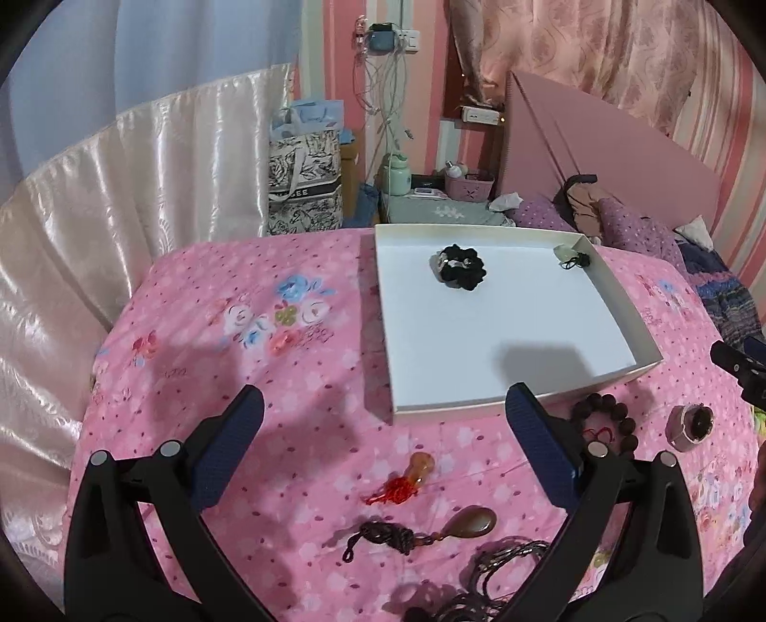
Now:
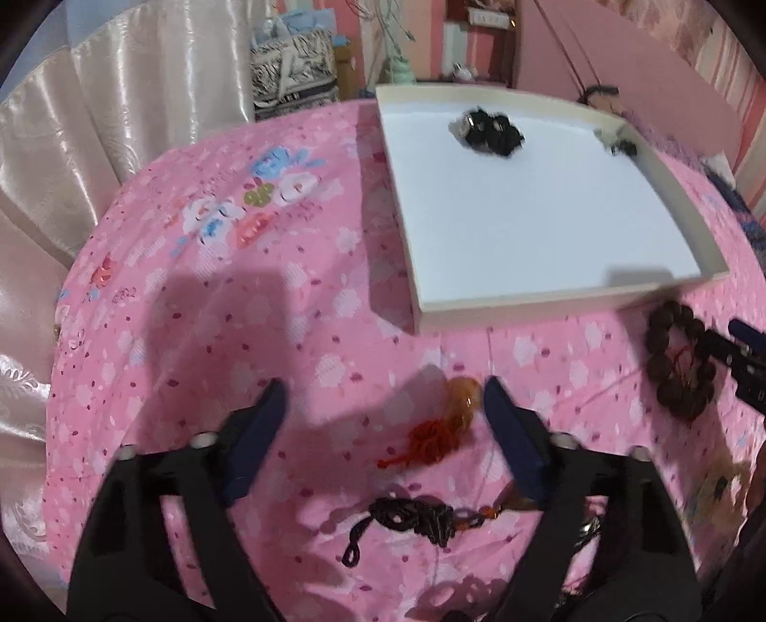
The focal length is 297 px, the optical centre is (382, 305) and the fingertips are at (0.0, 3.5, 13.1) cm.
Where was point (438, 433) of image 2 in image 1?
[404, 485]
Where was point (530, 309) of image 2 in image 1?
[471, 410]
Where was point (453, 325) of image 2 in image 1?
[417, 420]
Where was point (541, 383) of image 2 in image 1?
[475, 457]
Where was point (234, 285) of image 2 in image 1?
[274, 384]
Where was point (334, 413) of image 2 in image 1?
[339, 470]
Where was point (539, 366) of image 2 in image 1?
[474, 446]
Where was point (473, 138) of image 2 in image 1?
[446, 275]
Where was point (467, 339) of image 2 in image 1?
[426, 429]
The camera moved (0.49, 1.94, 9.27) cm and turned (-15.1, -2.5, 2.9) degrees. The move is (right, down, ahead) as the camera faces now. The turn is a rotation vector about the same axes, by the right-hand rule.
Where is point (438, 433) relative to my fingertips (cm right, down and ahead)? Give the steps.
In image 1: (404, 485)
Lens distortion: too large to triangulate
Depth ≈ 12.5 cm
Right of the camera ≈ 2.5 cm
Down from the camera ≈ 5.8 cm
Offset = (right, down, depth) - fingertips = (2.5, 5.8, 12.5) - (0.0, 3.5, 13.1) = (2.5, 2.3, -0.6) cm
Is that point where the fingertips would close? no
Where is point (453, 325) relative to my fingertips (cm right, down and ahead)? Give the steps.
In image 1: (417, 420)
Lens distortion: too large to triangulate
Depth ≈ 14.3 cm
Right of the camera = (x - centre x) × depth / focal length = (453 - 382) × 14.3 / 297 = 3.4 cm
Down from the camera = (y - centre y) × depth / focal length = (325 - 305) × 14.3 / 297 = 1.0 cm
Offset = (right, down, depth) - fingertips = (3.4, 1.0, 14.3) - (0.0, 3.5, 13.1) = (3.4, -2.5, 1.2) cm
Is that point where the fingertips would close? no
